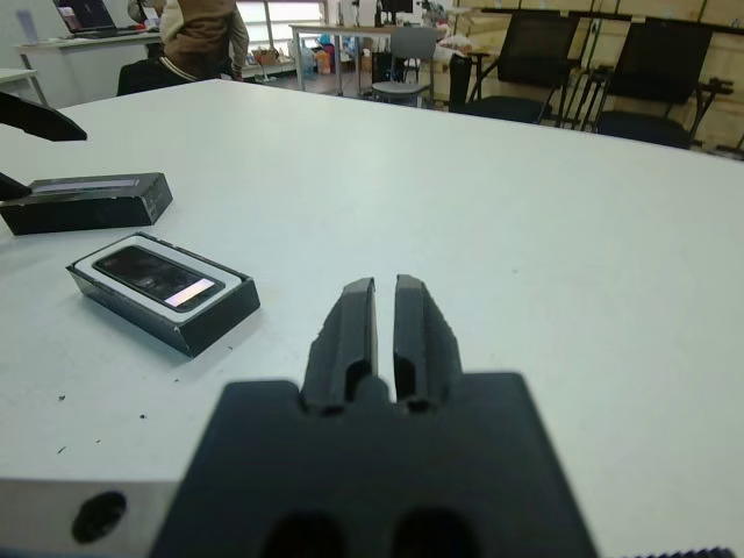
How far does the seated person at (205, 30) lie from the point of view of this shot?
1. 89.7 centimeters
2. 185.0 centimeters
2
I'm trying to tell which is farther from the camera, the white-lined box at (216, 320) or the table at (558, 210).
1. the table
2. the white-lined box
1
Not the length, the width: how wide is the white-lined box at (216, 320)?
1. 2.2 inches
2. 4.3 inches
1
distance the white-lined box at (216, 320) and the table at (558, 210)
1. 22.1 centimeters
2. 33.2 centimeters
2
